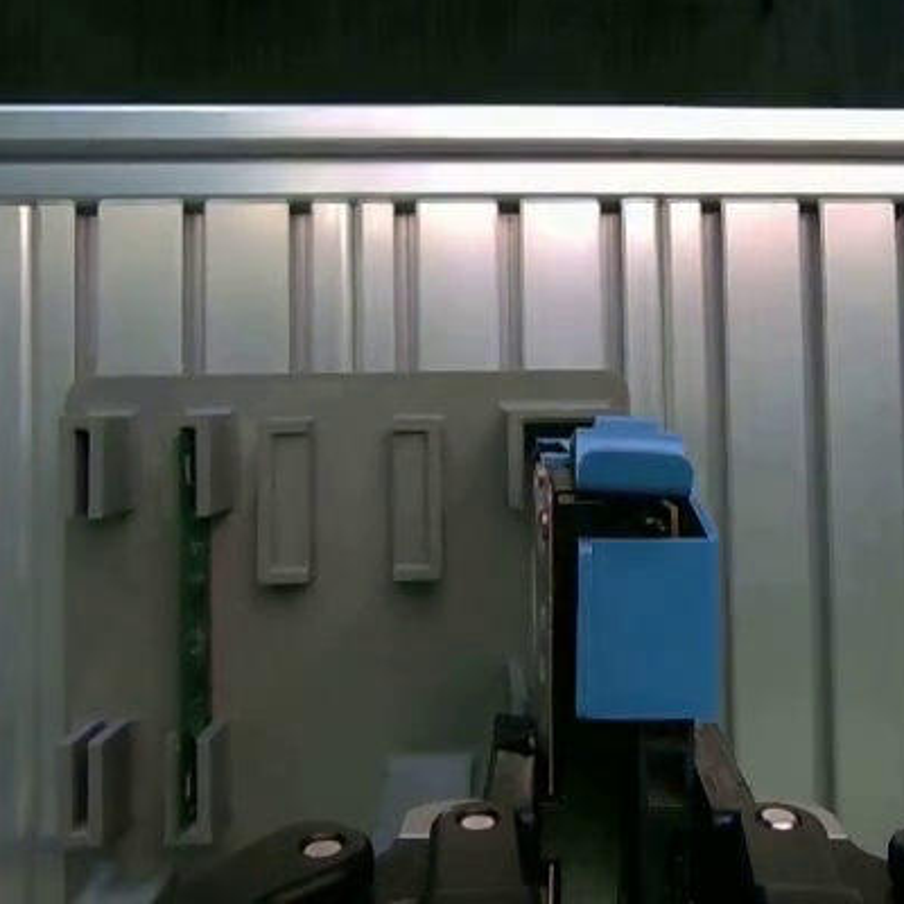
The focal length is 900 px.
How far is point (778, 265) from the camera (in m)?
0.353
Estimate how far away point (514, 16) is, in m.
1.187
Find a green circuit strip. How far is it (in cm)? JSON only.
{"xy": [190, 525], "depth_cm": 30.6}
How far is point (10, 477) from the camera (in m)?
0.326
